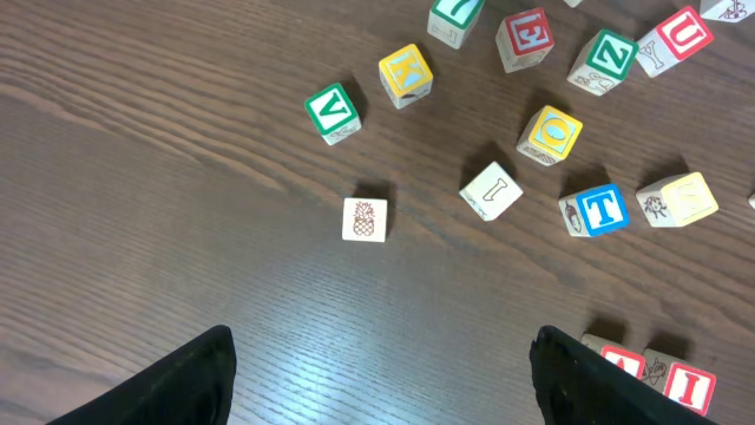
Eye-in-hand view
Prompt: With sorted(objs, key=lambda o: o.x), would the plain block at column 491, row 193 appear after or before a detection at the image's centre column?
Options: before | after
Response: after

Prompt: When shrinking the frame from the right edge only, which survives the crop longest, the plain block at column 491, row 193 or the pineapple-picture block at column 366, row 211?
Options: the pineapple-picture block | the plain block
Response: the pineapple-picture block

